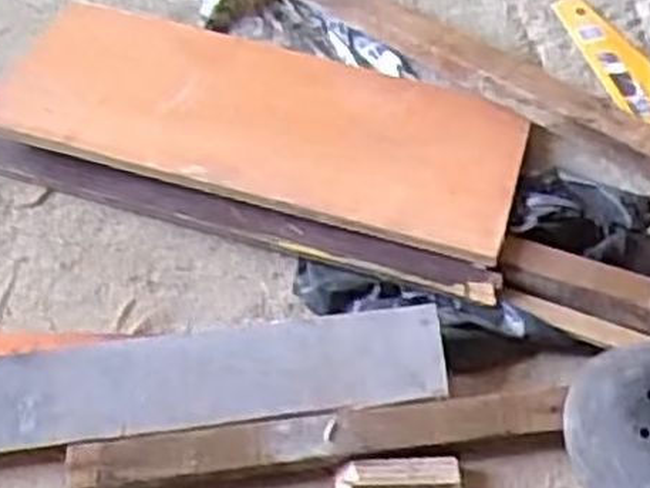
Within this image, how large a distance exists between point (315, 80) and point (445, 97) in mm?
106

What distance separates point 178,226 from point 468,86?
0.255 metres

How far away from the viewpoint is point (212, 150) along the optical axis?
731mm

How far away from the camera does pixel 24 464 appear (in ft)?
2.088

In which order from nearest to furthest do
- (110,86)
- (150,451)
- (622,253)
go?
(150,451) → (622,253) → (110,86)

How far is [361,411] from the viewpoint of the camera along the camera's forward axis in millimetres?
635

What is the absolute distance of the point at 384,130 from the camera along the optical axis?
76.2cm

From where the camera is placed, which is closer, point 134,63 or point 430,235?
point 430,235

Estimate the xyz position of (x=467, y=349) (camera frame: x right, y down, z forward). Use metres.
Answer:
(0.096, 0.071, 0.674)

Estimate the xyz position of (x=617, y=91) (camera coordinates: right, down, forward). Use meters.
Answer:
(0.242, -0.126, 0.818)

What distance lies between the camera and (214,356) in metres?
0.647

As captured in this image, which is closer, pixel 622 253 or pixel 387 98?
pixel 622 253

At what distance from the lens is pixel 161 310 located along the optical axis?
704 millimetres

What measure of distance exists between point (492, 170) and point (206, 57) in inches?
9.74

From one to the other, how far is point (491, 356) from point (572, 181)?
5.79 inches

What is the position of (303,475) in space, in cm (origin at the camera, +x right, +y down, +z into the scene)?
(-1.3, 14.7, 63.3)

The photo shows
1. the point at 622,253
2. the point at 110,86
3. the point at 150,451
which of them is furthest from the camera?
the point at 110,86

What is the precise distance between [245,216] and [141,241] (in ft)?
0.272

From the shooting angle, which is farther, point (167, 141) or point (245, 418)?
point (167, 141)

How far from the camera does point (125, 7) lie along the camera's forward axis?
2.841 feet

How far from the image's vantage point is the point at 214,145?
28.91 inches

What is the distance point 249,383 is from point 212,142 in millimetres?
191

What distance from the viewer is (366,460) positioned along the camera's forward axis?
0.626 m
